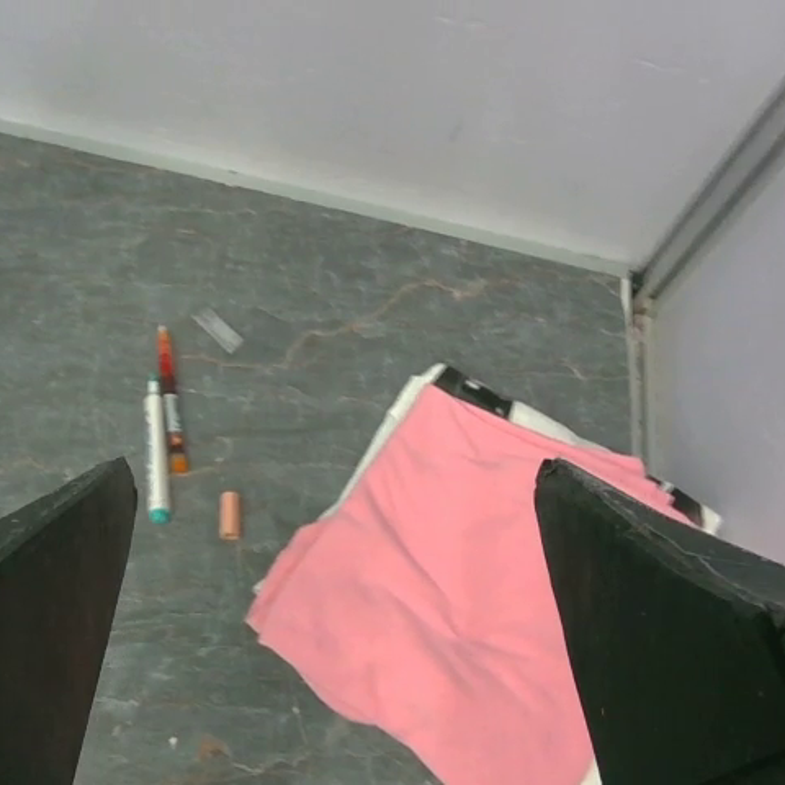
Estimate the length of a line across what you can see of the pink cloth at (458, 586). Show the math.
True span ≈ 21.7 cm
Edges: (400, 740), (520, 426)
Span in pixels = √((520 − 400)² + (740 − 426)²) = 336 px
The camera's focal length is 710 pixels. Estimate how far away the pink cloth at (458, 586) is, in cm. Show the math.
Depth = focal length × true span / span in pixels = 710 × 21.7 / 336 = 45.9 cm
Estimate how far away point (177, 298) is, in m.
0.56
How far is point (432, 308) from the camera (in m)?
0.58
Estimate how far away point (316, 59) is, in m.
0.54
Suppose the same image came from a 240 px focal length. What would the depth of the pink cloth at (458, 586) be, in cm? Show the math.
Depth = focal length × true span / span in pixels = 240 × 21.7 / 336 = 15.5 cm
